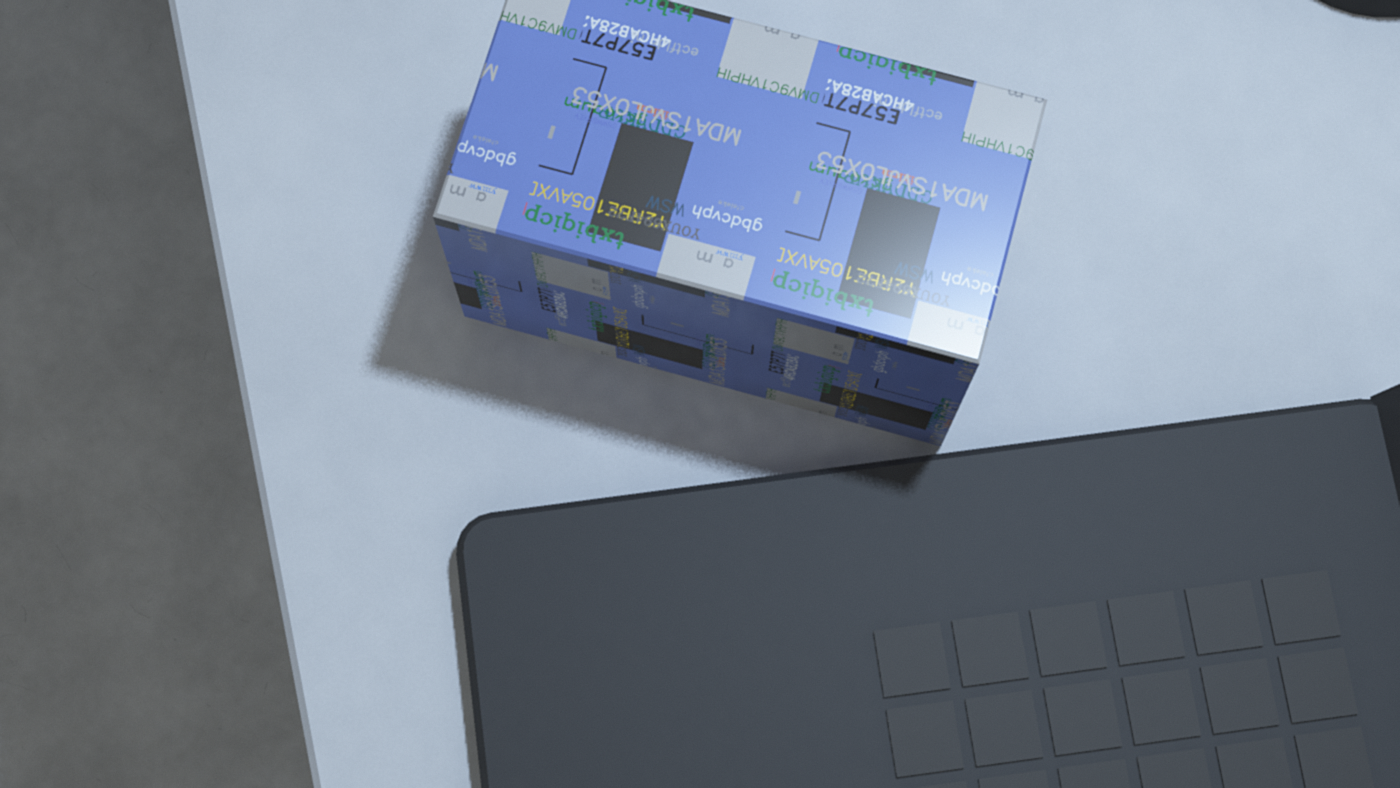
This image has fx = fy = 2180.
The box @ (738, 206) sits 19.1 inches from the camera.
In this image, the depth of pixel (4, 149) is roughly 51.0 inches.
The estimated distance from the box @ (738, 206) to pixel (1009, 285) is 4.1 inches.
The camera's distance to pixel (735, 216) comes out to 19.1 inches.
The straight-line distance between pixel (735, 216) and pixel (4, 149) is 36.3 inches.
Straight-line distance, pixel (771, 562) to pixel (760, 17): 5.9 inches.
The camera sees pixel (805, 527) at a depth of 20.9 inches.
